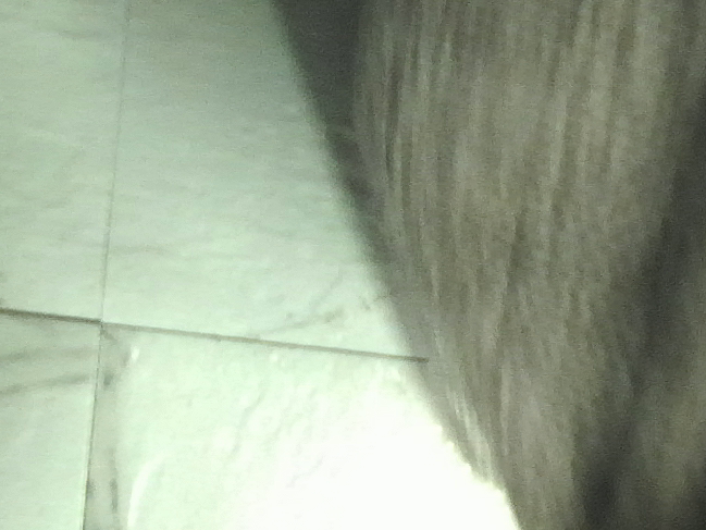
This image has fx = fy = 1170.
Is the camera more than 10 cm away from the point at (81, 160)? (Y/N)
Y
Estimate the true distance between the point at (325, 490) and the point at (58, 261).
6.1 cm
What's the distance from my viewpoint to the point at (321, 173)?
21.1 cm
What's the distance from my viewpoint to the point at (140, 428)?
21.9 cm
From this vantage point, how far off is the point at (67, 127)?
20.7 cm
